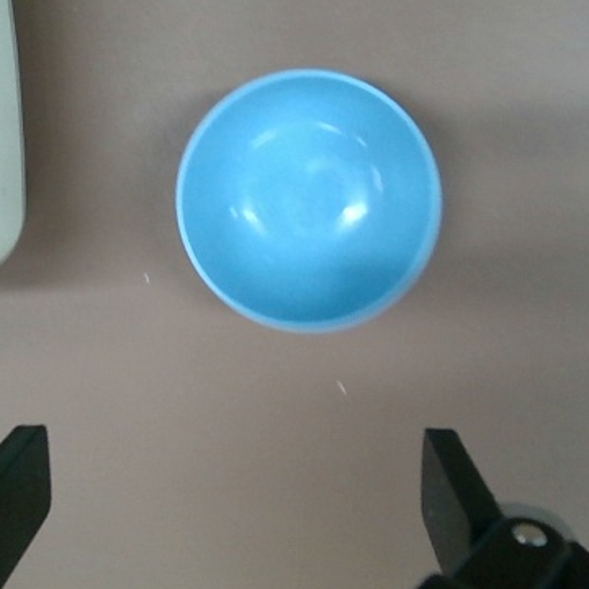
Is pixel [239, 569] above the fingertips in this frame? no
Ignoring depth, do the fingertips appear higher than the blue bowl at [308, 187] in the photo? no
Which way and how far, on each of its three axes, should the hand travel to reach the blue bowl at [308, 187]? 2.9 centimetres to the right, then 6.7 centimetres up, then 19.9 centimetres forward
